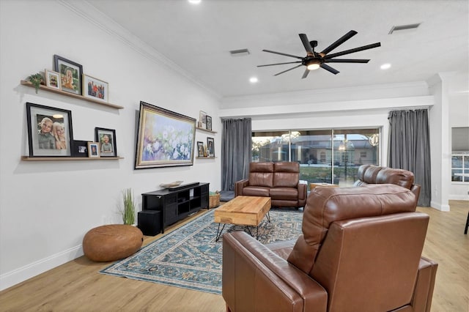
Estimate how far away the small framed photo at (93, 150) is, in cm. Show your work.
Edge pixels: (93, 141), (93, 157)
Actual span ~ 18.4 cm
Span in the image = 157 - 141 = 16 px
Focal length ~ 230 px
Distance = focal length * actual span / span in the image = 230 * 18.4 / 16 = 264.5 cm
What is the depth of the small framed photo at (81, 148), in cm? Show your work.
Edge pixels: (80, 140), (80, 157)
Actual span ~ 18.6 cm
Span in the image = 157 - 140 = 17 px
Distance = focal length * actual span / span in the image = 230 * 18.6 / 17 = 251.6 cm
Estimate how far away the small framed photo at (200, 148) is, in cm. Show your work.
Edge pixels: (200, 141), (201, 157)
Actual span ~ 37.7 cm
Span in the image = sqrt((201 - 200)**2 + (157 - 141)**2) = 16 px
Distance = focal length * actual span / span in the image = 230 * 37.7 / 16 = 541.9 cm
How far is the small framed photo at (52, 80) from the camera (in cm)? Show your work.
Edge pixels: (45, 69), (59, 89)
Actual span ~ 24.0 cm
Span in the image = sqrt((59 - 45)**2 + (89 - 69)**2) = 24 px
Distance = focal length * actual span / span in the image = 230 * 24.0 / 24 = 230.0 cm
